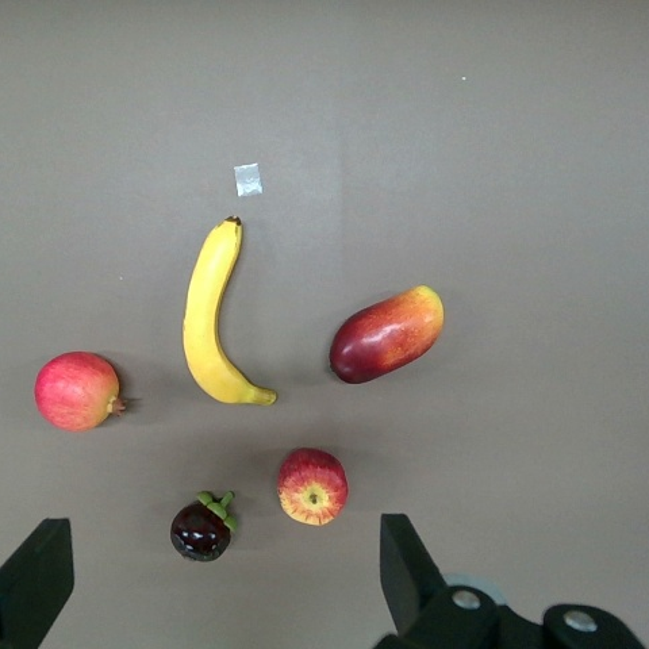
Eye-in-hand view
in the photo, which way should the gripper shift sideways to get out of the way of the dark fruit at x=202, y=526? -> right
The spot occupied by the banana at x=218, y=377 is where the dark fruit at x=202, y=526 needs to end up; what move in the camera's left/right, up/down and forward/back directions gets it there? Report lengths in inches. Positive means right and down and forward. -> [+0.6, -5.8, -0.1]
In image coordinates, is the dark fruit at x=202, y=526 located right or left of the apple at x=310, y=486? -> left
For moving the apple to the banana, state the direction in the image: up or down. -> up
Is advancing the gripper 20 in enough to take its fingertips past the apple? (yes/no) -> Yes.
